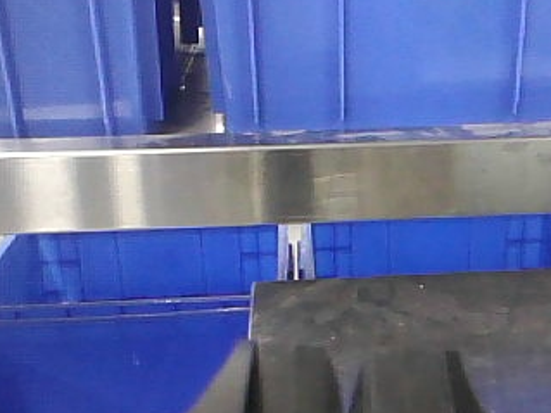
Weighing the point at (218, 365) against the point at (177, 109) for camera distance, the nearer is the point at (177, 109).
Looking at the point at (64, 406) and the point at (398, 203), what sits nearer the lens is the point at (398, 203).
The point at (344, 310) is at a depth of 58.5cm.
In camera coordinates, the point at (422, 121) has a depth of 65.6cm.
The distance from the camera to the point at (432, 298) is 59.4cm.
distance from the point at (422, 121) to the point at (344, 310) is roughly 16.9cm
